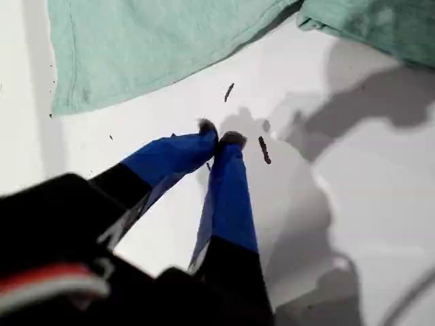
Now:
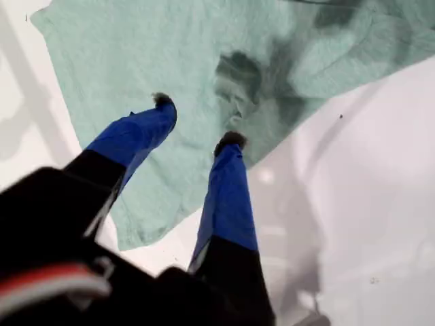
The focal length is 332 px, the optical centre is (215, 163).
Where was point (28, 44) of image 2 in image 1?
out of view
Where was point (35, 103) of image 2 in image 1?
out of view
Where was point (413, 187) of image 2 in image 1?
out of view
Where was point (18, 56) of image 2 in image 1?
out of view
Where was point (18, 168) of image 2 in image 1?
out of view
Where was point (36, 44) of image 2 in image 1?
out of view
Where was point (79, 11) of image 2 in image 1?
out of view
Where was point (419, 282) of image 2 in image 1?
out of view
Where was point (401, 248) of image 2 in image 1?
out of view
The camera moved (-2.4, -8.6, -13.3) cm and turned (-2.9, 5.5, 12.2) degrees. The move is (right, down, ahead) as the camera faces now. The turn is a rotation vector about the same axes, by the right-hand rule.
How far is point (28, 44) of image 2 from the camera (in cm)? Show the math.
Match in image 1: out of view, so can't triangulate
Depth: about 34.9 cm
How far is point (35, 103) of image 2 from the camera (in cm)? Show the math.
Match in image 1: out of view, so can't triangulate
Depth: about 37.2 cm
